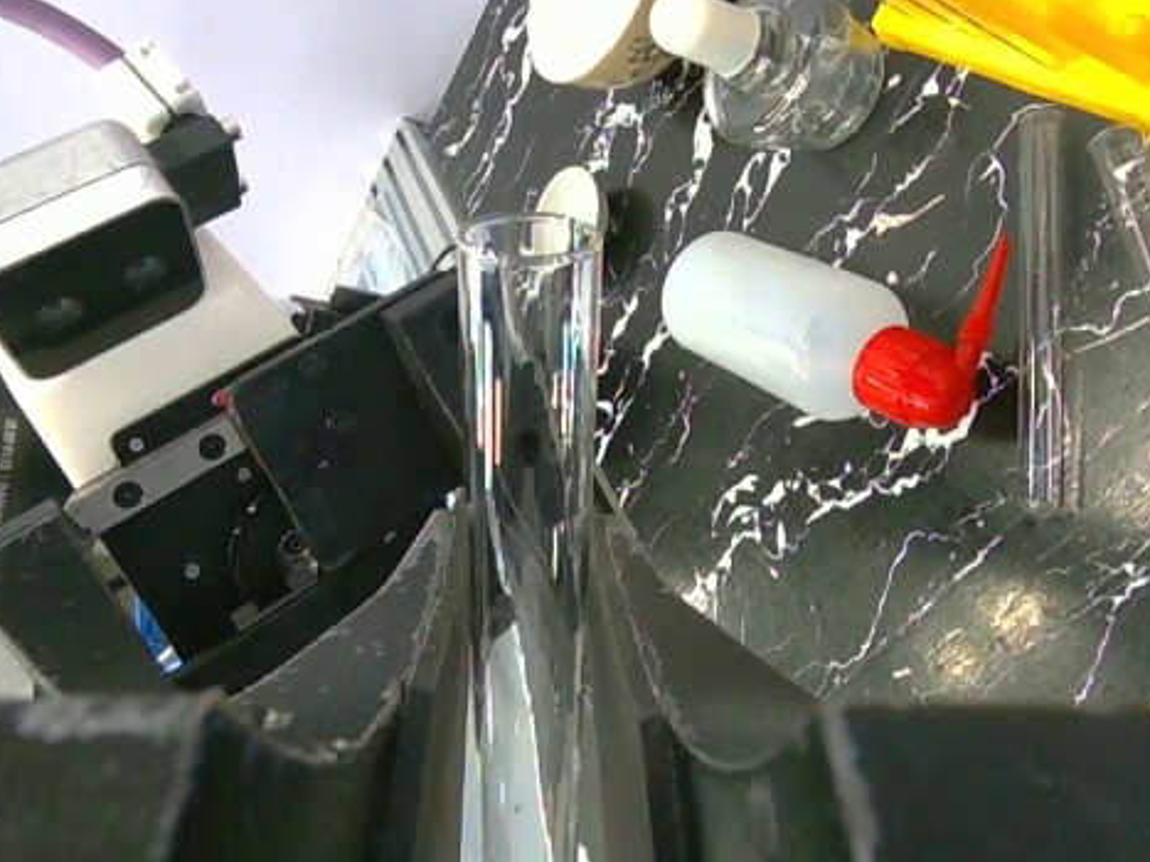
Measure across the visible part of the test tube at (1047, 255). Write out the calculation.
Actual size: about 15.2 cm
Edges: (1047, 104), (1047, 515)
Size in the image = 515 - 104 = 411 px
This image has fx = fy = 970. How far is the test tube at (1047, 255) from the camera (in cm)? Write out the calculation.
Distance from the camera = focal length * actual size / size in the image = 970 * 15.2 / 411 = 35.9 cm
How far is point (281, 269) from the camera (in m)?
0.93
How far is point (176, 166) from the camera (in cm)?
18.2
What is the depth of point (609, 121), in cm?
60.4
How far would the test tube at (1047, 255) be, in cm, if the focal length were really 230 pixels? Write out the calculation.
Distance from the camera = focal length * actual size / size in the image = 230 * 15.2 / 411 = 8.5 cm
